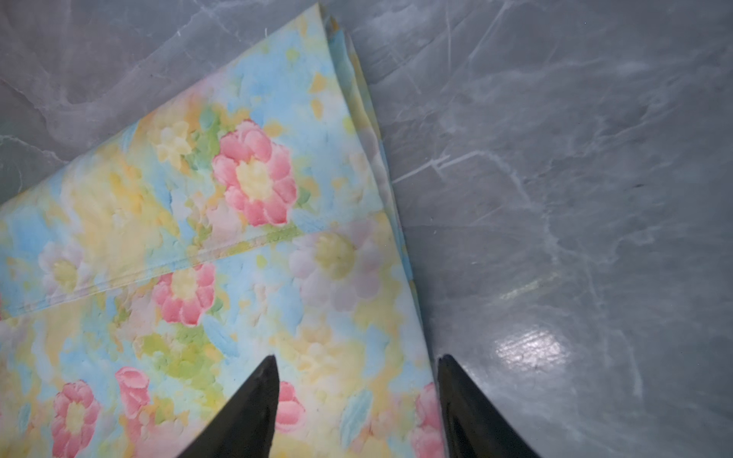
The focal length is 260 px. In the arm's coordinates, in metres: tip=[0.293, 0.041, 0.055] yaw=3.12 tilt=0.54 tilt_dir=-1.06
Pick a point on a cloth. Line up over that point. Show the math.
Cloth: pixel (210, 247)
Spot straight below the gripper: (376, 327)
Offset right in the picture ≈ -0.096 m
Offset up in the picture ≈ 0.037 m
Picture right, in the arm's axes = (cos(yaw), sin(yaw)) = (cos(3.12), sin(3.12)) = (-1.000, 0.022)
Picture up, in the arm's axes = (-sin(yaw), cos(yaw)) = (-0.022, -1.000)
Move = offset right · picture right + offset up · picture up = -0.096 · (-1.000, 0.022) + 0.037 · (-0.022, -1.000) = (0.095, -0.039) m
New position = tip + move = (0.293, 0.041) + (0.095, -0.039) = (0.388, 0.002) m
Distance to move = √(0.095² + (-0.039)²) = 0.103 m
Lined up already (within 0.02 m)? 0.103 ≥ 0.02, so no
